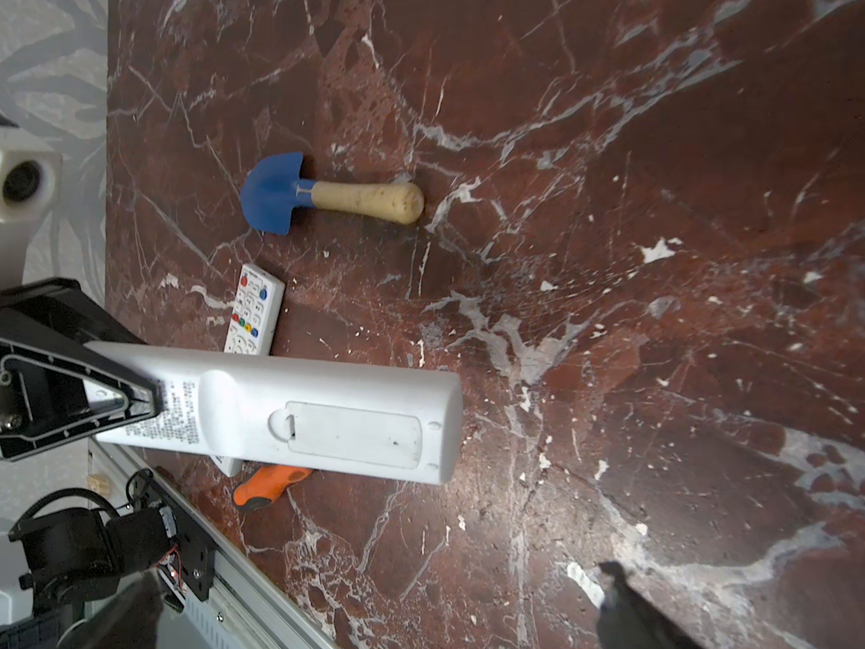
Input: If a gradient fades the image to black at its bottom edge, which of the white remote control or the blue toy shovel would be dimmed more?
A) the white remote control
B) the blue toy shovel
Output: A
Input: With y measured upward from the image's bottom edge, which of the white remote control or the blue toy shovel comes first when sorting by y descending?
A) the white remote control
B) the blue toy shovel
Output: B
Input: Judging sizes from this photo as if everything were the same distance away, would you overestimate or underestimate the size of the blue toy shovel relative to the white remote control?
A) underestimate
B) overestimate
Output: A
